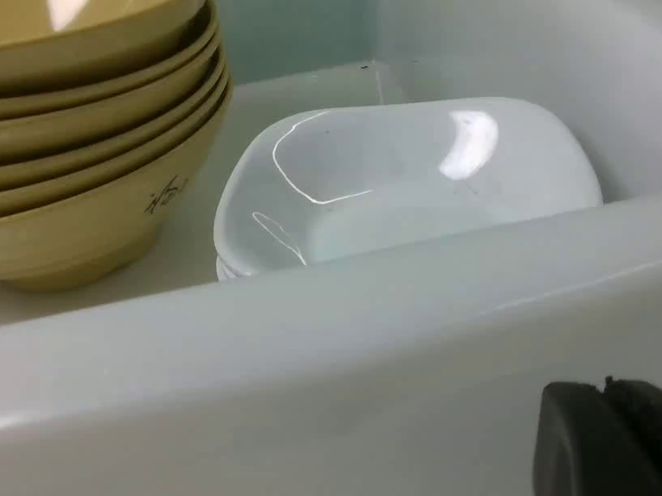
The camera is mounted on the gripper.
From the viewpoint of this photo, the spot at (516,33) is 13 inches away.
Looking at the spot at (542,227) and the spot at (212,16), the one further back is the spot at (212,16).
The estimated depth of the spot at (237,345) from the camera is 5 inches.
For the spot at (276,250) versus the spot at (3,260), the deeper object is the spot at (3,260).
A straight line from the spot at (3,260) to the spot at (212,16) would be 6 inches long.
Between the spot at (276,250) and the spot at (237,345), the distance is 5 inches.
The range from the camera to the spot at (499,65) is 13 inches.
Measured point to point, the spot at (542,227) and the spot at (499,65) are 8 inches apart.
